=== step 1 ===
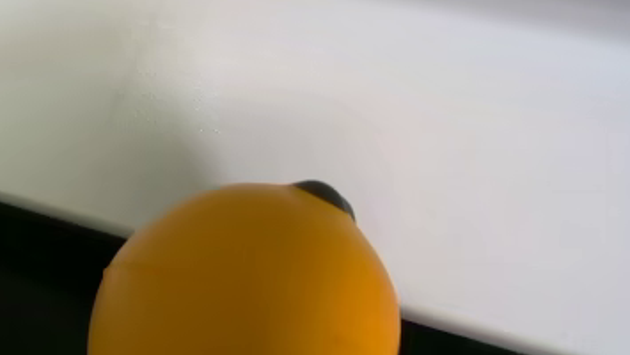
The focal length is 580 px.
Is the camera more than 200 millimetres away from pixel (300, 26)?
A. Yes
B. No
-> A.
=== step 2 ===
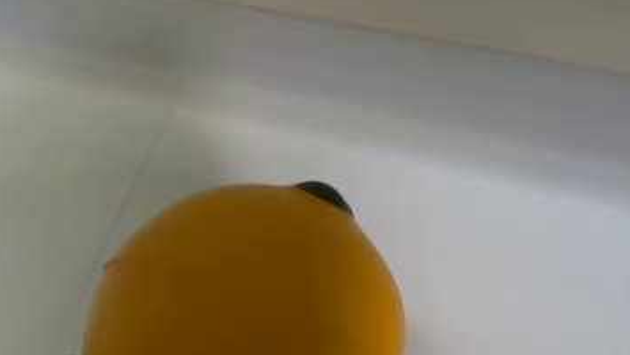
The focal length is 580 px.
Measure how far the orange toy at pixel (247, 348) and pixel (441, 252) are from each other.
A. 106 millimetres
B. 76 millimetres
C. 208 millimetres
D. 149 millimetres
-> D.
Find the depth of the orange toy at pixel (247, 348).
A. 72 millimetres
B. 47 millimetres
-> A.
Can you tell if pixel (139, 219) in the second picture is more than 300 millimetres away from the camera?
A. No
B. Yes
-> A.
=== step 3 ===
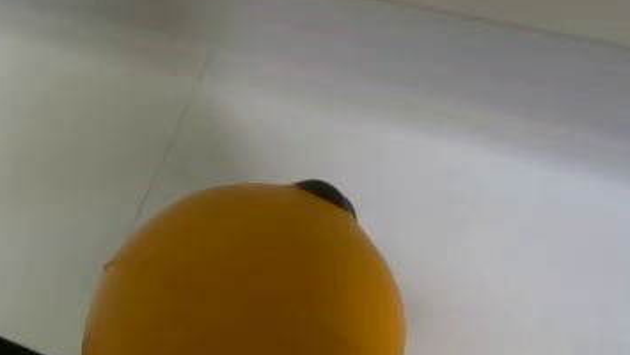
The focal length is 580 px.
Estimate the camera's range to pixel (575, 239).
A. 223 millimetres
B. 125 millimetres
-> A.
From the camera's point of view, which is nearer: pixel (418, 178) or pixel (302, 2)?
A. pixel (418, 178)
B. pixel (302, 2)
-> A.
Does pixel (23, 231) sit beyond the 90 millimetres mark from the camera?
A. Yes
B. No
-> A.
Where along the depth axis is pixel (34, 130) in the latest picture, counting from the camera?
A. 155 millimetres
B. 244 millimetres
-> B.
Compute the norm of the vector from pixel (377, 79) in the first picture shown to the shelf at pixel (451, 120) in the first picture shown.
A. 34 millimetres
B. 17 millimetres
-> A.
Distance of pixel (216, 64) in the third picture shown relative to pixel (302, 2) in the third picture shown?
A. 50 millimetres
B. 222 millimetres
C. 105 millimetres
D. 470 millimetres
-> A.
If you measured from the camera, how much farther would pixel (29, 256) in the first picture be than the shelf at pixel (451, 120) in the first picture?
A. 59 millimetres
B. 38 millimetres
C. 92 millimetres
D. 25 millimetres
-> A.
